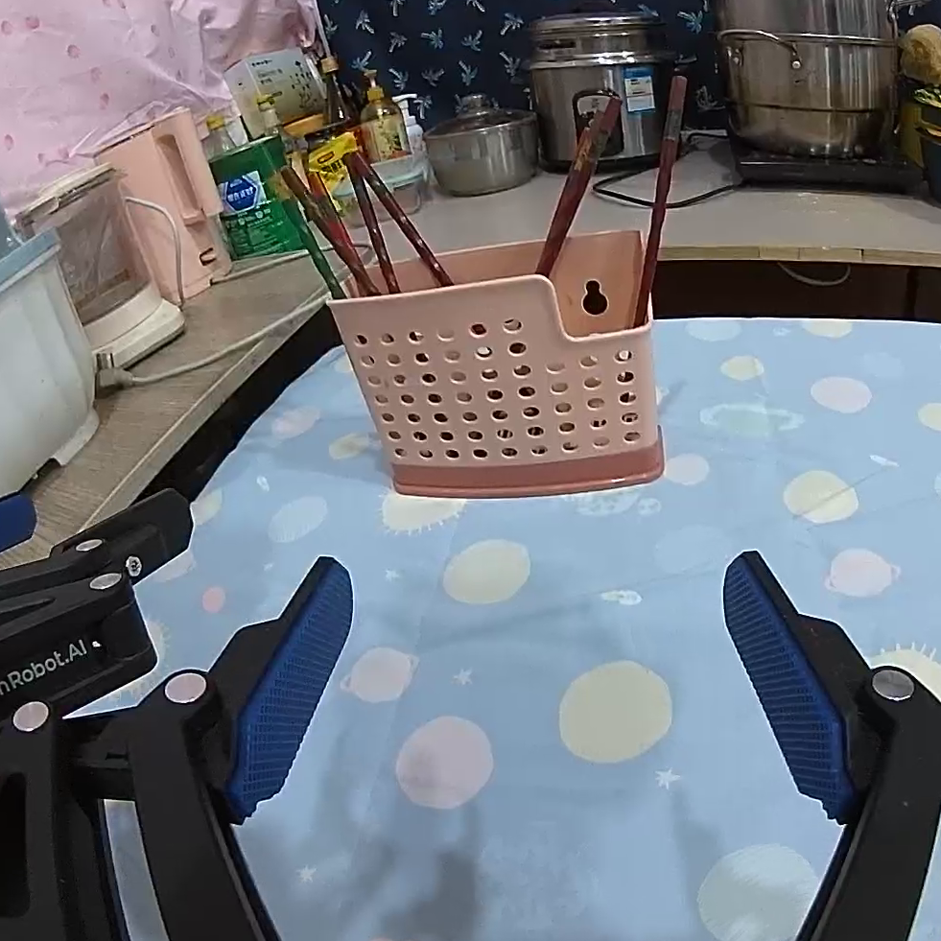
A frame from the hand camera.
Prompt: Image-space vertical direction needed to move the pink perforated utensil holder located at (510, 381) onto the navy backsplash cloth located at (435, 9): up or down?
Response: Up.

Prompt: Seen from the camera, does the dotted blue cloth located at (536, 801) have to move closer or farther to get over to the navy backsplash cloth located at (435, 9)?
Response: Farther.

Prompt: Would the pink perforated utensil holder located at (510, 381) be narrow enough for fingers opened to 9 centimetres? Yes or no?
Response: No.

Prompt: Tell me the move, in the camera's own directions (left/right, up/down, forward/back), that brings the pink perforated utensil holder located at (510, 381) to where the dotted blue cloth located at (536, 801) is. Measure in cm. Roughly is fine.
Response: Right: 1 centimetre, down: 19 centimetres, back: 12 centimetres.

